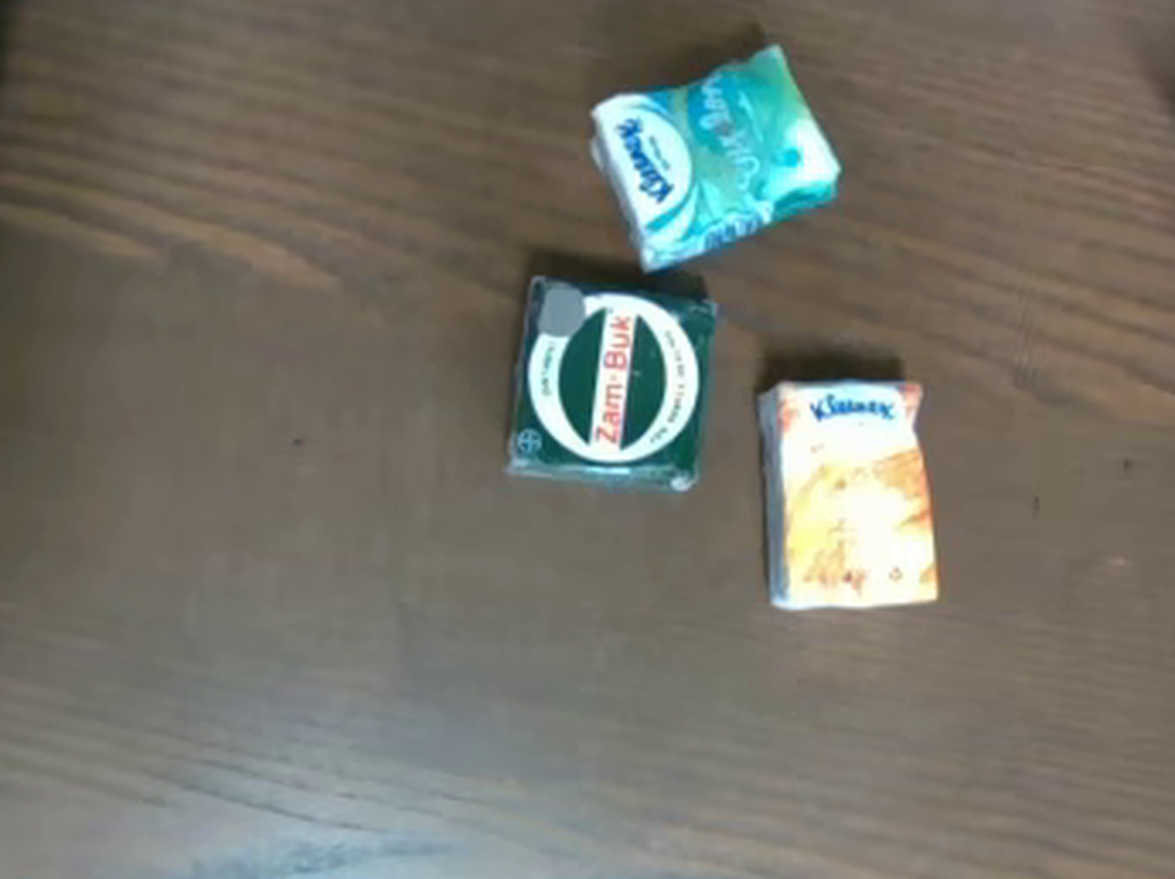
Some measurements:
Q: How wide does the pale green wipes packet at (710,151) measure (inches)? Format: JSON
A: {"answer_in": 2.7}
